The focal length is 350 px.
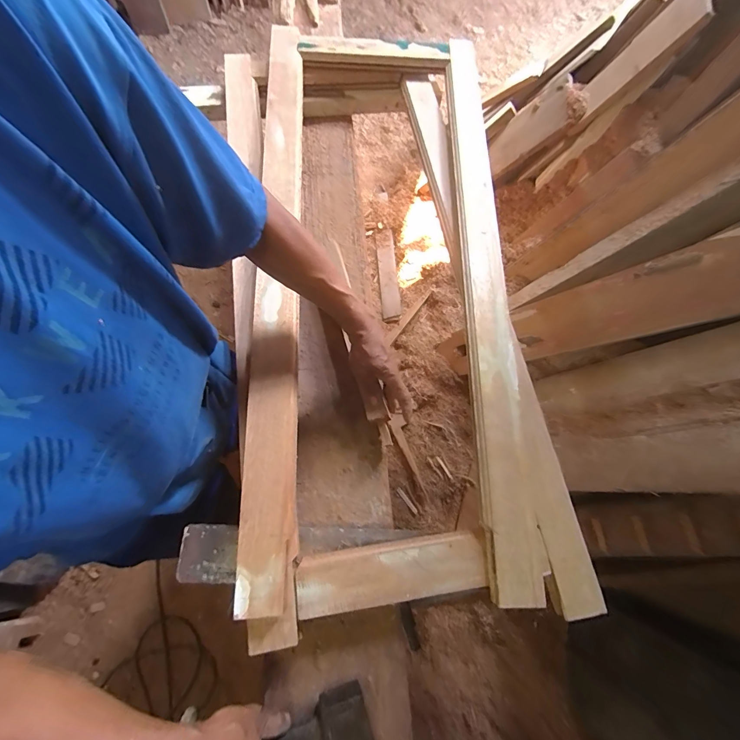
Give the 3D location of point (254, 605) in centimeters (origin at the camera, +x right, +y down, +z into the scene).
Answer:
(-14.1, 28.6, 42.1)

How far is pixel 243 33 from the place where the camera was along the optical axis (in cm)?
192.6

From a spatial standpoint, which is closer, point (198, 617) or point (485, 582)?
point (485, 582)

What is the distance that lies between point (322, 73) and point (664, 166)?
0.787 m

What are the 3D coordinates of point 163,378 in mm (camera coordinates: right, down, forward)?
(-199, 9, 335)

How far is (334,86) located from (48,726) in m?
1.144

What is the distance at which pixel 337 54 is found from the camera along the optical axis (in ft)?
2.633

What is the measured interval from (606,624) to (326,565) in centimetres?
77.2

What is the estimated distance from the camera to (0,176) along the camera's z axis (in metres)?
0.176

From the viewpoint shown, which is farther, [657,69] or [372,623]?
[657,69]

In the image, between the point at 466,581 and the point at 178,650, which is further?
the point at 178,650

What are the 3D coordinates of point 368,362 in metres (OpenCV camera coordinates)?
(-0.003, -0.011, 0.522)

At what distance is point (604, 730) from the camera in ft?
2.460

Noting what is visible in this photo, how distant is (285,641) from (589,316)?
2.706 feet

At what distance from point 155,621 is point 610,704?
1.264 m

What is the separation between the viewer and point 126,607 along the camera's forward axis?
1.136 meters

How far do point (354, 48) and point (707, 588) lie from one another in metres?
1.444

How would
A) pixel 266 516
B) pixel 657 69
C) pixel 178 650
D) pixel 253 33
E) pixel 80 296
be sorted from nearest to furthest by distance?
pixel 80 296, pixel 266 516, pixel 657 69, pixel 178 650, pixel 253 33

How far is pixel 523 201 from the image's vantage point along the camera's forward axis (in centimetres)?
124.7

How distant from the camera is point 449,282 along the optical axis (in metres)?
1.248

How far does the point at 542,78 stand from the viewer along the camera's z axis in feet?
4.097

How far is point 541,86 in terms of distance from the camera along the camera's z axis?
1.246 m

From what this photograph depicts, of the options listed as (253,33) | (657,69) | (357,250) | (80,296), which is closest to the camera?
(80,296)
